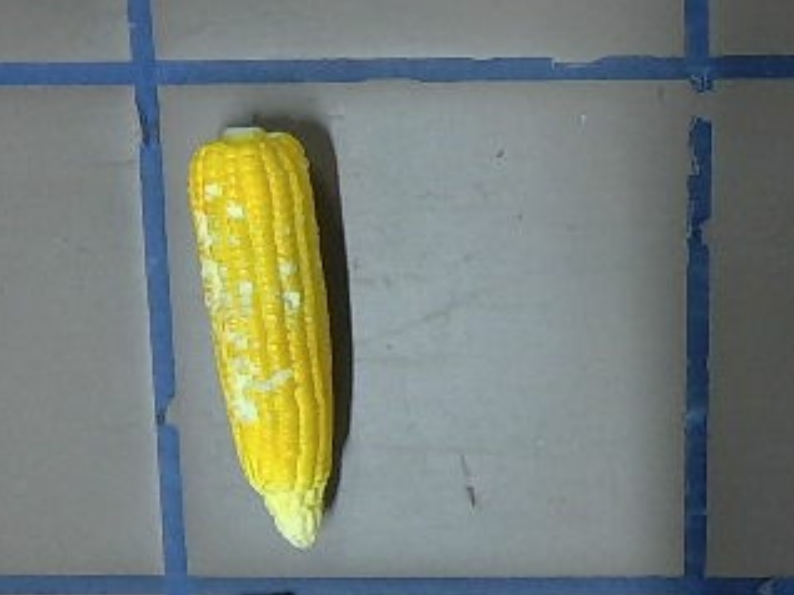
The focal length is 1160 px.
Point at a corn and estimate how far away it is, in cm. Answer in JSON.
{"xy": [255, 221], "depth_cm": 46.3}
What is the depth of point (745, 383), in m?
0.517
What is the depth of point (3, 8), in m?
0.495
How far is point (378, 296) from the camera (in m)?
0.515
